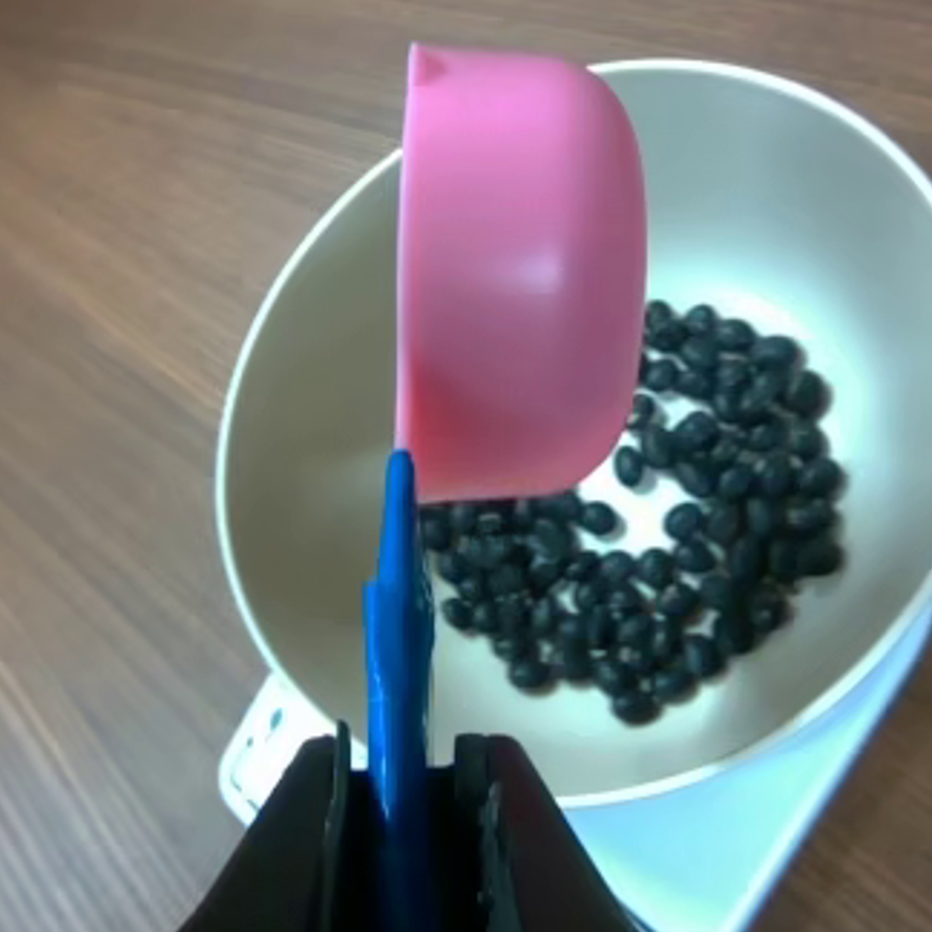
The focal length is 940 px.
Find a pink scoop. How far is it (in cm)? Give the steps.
Location: (524, 231)
Edges: (519, 491), (526, 54)
Size in the image = √((526 − 519)² + (491 − 54)²) = 437 px
Physical size ≈ 6.4 cm
Distance from the camera = focal length × physical size / size in the image = 940 × 6.4 / 437 = 13.8 cm
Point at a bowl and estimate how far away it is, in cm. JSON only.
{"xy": [806, 231], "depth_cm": 21.1}
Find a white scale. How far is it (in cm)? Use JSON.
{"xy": [691, 847], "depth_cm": 22.3}
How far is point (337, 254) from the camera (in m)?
0.249
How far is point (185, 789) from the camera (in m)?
0.327
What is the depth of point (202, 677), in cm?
34.0
